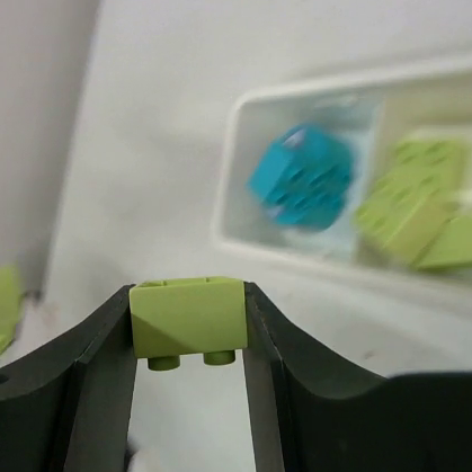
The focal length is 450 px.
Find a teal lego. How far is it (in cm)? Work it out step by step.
Position in the image: (306, 177)
Edges: (278, 224), (330, 134)
Apparent span = √((330 − 278)² + (224 − 134)²) = 104 px
Actual span ≈ 5.9 cm
Distance = focal length × actual span / apparent span = 450 × 5.9 / 104 = 25.5 cm
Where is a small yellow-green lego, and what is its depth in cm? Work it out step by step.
Position in the image: (188, 318)
Edges: (185, 279), (192, 353)
Apparent span = √((192 − 185)² + (353 − 279)²) = 74 px
Actual span ≈ 2.1 cm
Distance = focal length × actual span / apparent span = 450 × 2.1 / 74 = 12.8 cm
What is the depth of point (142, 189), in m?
0.46
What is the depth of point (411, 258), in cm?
19.9
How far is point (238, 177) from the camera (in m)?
0.29
